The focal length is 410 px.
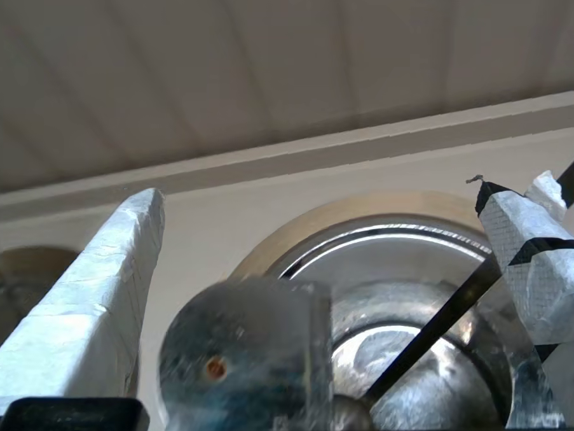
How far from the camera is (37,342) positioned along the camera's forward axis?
2.81 inches

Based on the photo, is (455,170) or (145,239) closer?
(145,239)

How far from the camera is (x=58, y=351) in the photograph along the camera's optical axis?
0.069m

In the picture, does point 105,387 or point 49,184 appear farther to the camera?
point 49,184

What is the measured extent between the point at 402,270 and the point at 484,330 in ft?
0.223

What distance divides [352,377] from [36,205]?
0.353m

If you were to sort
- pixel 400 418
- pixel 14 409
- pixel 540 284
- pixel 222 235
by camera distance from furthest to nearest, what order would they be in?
pixel 222 235, pixel 400 418, pixel 540 284, pixel 14 409

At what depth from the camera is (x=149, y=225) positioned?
0.356 ft

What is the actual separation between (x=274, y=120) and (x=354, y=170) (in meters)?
0.084

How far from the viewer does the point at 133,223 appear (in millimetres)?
102

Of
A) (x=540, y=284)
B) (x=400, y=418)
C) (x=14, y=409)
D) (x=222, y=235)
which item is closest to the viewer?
(x=14, y=409)

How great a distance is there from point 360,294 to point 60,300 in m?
0.249

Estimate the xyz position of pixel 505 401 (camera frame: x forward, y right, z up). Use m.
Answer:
(0.243, 0.131, -0.111)

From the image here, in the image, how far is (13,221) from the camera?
1.408 feet

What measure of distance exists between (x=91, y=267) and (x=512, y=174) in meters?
0.327

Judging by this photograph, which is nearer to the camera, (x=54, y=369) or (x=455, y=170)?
(x=54, y=369)

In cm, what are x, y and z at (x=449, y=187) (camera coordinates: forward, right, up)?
(33.4, 13.3, 2.3)

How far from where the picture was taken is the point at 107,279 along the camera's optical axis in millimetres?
86

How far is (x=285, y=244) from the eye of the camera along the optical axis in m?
0.341

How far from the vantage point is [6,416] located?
5.8cm

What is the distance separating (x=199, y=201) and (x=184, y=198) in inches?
0.71

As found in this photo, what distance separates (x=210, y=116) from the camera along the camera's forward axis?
35.7 cm

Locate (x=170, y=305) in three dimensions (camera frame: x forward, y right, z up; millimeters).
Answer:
(344, -98, -75)
